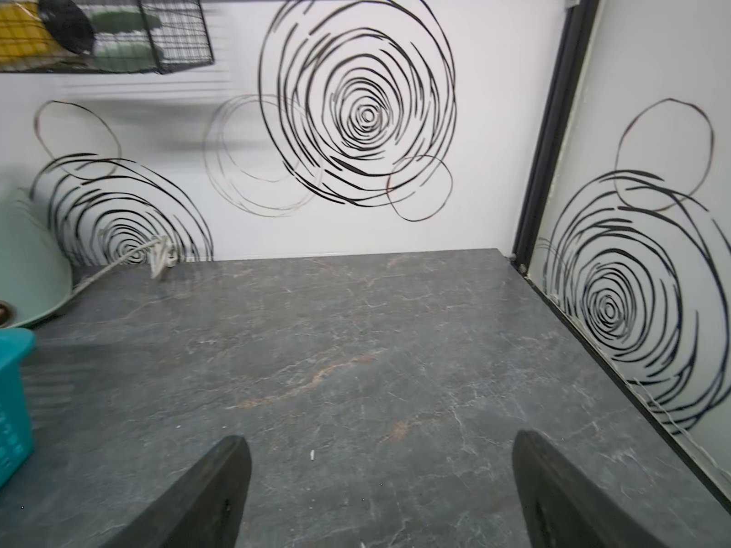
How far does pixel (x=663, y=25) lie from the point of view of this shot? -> Estimated at 33.4 cm.
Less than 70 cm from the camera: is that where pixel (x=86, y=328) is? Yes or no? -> Yes.
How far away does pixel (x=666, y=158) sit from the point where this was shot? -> Close to 33.3 cm.
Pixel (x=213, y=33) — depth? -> It's 46.2 cm away.
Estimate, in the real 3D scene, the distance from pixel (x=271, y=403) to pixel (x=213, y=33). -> That's roughly 49.3 cm.
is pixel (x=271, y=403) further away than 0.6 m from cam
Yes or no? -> No.
